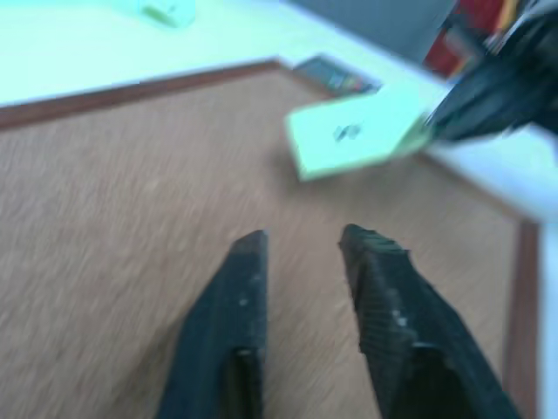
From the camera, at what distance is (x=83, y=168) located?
172 millimetres

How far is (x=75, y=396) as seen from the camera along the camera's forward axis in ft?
0.34

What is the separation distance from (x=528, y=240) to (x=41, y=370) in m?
0.32

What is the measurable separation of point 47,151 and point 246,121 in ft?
0.44

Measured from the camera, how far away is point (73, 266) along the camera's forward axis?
13.4 centimetres

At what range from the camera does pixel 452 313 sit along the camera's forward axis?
6.6 centimetres

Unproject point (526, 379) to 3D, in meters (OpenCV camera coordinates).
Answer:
(0.122, 0.083, 0.168)

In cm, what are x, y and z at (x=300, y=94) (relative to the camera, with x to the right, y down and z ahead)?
(2.1, -11.6, 33.7)

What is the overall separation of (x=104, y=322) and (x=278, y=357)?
0.217 ft

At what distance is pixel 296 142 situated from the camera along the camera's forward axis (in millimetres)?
201

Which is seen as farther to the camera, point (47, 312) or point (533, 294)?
point (533, 294)

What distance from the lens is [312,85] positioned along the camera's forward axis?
36.1 centimetres

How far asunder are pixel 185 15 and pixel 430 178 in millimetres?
344

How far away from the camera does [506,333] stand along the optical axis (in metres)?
0.19

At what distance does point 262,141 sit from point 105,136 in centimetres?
10.3

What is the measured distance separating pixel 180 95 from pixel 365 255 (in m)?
0.23

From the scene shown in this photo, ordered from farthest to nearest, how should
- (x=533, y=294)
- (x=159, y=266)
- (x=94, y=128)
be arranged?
(x=533, y=294)
(x=94, y=128)
(x=159, y=266)

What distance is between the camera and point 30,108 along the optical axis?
191mm

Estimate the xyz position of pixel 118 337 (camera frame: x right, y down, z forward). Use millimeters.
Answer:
(-57, 44, 121)

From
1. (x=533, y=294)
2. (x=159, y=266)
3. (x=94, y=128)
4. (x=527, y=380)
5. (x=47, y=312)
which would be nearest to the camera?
(x=47, y=312)

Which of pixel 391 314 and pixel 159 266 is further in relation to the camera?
pixel 159 266

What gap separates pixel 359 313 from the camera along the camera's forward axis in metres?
0.08

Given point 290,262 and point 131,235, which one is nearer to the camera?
point 131,235
